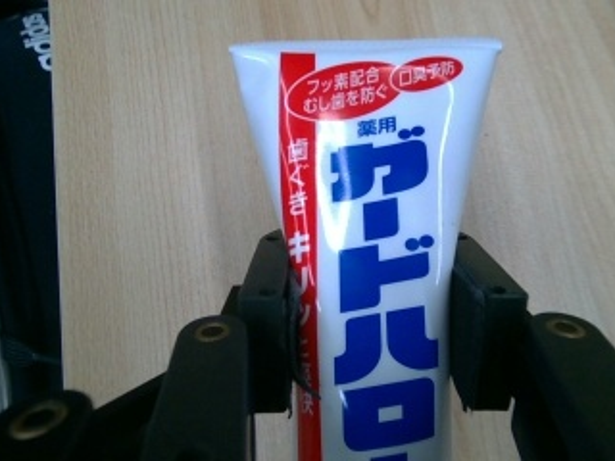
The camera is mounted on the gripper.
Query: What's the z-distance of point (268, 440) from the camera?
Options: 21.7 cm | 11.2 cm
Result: 11.2 cm
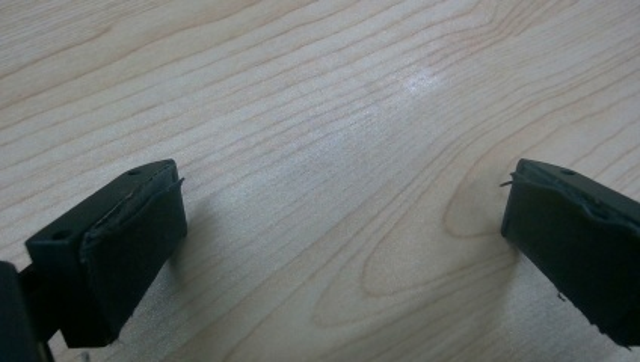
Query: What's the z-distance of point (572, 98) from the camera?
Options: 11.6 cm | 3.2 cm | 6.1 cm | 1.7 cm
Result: 11.6 cm
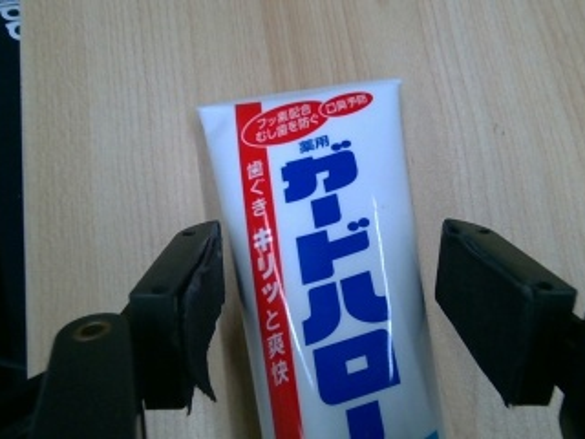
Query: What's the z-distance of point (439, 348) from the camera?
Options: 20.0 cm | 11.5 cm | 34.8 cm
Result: 11.5 cm
